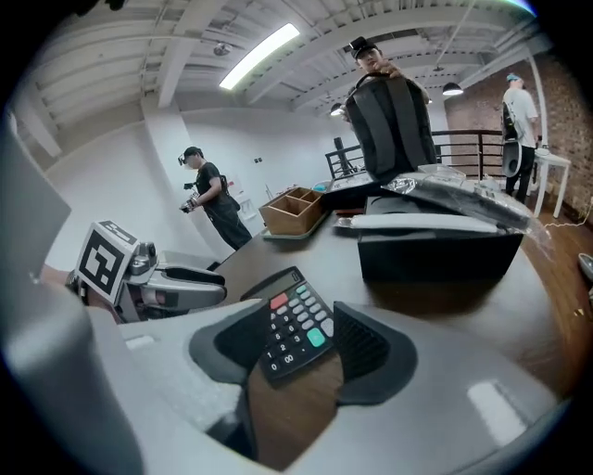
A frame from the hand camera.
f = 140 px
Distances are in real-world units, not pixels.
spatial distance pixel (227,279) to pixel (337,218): 0.419 m
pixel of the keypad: (291,325)
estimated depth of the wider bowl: no wider bowl in view
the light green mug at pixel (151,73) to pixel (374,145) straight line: not visible
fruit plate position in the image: not in this picture
